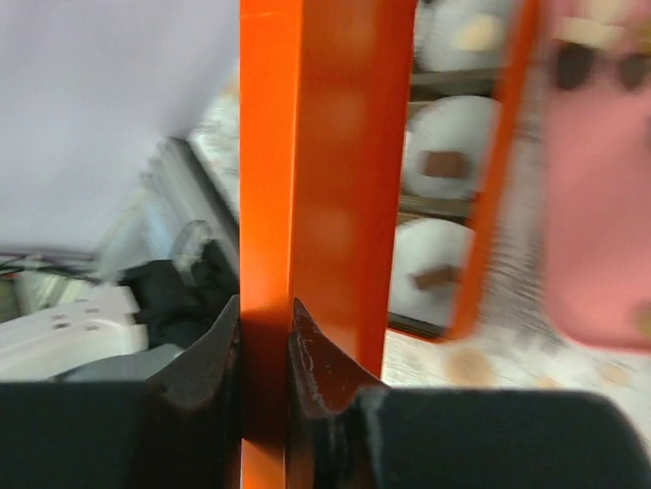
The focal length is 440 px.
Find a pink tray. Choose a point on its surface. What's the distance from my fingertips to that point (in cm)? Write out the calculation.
Where the fingertips would meet: pixel (268, 304), depth ≈ 14.9 cm
Pink tray: pixel (620, 199), depth ≈ 30.8 cm
Ahead = object depth − fingertip depth = 30.8 − 14.9 = 15.9 cm
Right of the fingertips ≈ 24.9 cm
Down from the fingertips ≈ -5.4 cm
Straight-line distance = √(ahead² + right² + down²) = √(15.9² + 24.9² + (-5.4)²) = 30.0 cm
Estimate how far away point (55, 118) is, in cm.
58.5
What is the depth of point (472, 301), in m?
0.345
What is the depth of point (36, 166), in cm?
62.5
